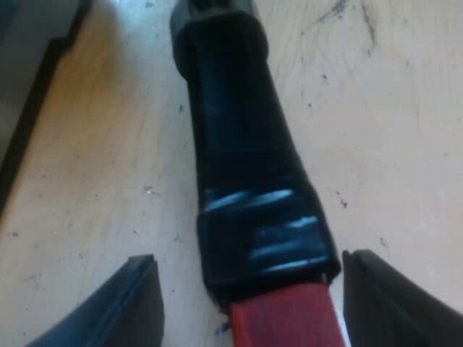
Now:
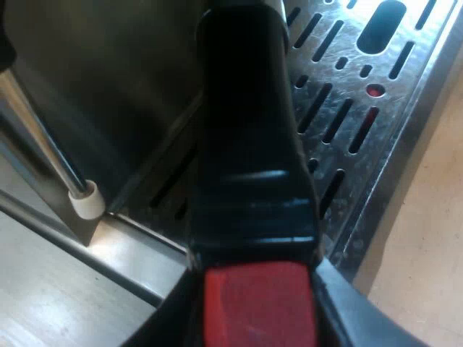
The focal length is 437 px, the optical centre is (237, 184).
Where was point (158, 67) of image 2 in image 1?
out of view
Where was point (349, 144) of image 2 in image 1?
out of view
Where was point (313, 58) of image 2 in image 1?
out of view
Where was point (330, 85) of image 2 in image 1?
out of view
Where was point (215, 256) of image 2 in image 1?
on the gripper
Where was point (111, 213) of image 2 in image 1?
out of view
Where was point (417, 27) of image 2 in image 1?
out of view
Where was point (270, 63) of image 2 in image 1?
moved
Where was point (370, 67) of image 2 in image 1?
out of view
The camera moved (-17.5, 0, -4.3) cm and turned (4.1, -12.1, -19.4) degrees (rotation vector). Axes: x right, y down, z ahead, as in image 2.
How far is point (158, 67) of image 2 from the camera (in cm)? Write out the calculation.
Match in image 1: out of view, so can't triangulate
Depth by eye ≈ 22.2 cm
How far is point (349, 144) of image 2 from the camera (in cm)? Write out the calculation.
Match in image 1: out of view, so can't triangulate
Depth by eye ≈ 24.1 cm
